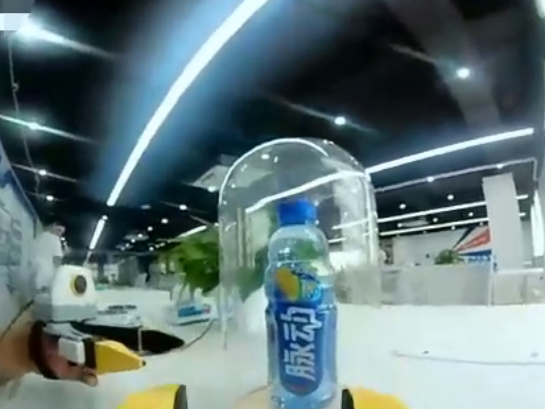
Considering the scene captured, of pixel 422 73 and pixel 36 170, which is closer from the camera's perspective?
pixel 422 73

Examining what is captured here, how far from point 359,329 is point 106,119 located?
11.455ft

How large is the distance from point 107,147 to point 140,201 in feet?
5.909

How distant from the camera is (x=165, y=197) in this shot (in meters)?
4.947

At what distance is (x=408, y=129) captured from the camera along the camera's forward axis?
3359 mm

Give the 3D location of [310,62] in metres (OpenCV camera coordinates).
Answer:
(0.377, -1.430, 2.521)

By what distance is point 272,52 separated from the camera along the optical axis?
7.866 ft

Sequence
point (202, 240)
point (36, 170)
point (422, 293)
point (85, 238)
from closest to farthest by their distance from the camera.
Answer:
point (202, 240) → point (422, 293) → point (36, 170) → point (85, 238)

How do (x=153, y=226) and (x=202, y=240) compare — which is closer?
(x=202, y=240)

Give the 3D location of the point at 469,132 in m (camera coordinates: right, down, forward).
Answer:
(2.761, -1.160, 3.186)

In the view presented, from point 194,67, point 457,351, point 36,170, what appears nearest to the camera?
point 457,351

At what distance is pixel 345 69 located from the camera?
2577 millimetres

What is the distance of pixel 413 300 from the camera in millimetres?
1060

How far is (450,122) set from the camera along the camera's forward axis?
3.081m

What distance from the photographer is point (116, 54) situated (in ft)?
6.863

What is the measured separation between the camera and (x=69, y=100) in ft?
8.055

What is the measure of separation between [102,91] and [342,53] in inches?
98.14

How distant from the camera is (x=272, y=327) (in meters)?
0.241

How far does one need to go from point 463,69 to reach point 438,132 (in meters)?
1.191

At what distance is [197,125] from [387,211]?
4124 millimetres

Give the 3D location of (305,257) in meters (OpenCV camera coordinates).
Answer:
(0.029, 0.047, 0.243)

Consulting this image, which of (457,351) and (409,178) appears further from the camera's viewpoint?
(409,178)

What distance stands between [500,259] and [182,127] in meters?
5.625
